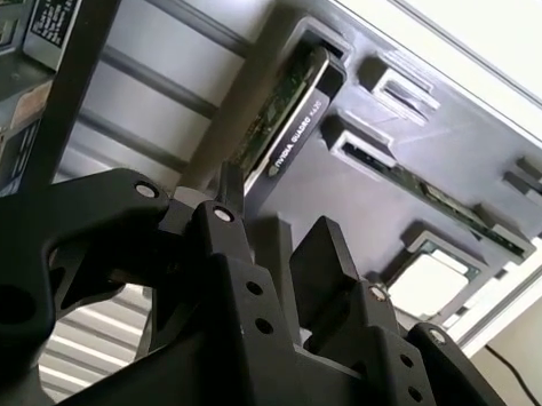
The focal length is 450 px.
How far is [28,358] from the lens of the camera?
62 mm

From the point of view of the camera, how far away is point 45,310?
0.064m

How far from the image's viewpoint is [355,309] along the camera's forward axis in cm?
11.3

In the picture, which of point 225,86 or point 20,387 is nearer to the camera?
point 20,387

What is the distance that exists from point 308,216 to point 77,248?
8.27 inches

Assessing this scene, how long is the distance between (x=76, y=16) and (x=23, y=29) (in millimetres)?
26

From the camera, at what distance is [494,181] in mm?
278

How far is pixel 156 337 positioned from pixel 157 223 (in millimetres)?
26

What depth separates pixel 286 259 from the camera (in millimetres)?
248

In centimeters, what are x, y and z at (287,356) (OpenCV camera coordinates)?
(0.3, 2.5, 7.4)

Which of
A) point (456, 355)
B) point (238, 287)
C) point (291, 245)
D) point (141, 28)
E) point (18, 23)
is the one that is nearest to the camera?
point (238, 287)

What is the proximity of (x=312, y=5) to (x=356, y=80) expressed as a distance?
4.5cm

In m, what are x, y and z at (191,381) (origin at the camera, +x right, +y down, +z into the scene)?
(-0.013, 0.028, 0.069)

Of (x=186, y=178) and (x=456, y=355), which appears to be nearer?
(x=456, y=355)

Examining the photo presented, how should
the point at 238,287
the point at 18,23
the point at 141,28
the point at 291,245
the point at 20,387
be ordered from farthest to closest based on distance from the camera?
the point at 291,245 > the point at 141,28 > the point at 18,23 > the point at 238,287 > the point at 20,387

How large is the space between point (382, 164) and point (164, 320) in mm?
178

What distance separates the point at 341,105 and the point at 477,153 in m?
0.087

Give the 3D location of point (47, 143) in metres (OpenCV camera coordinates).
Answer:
(-0.123, -0.033, 0.246)

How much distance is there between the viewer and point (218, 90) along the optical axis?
0.255m

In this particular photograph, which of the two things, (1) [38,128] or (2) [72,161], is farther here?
(2) [72,161]

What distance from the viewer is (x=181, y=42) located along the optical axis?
24.3 centimetres

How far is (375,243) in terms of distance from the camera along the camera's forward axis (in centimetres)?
29.6

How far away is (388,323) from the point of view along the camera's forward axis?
0.358 feet
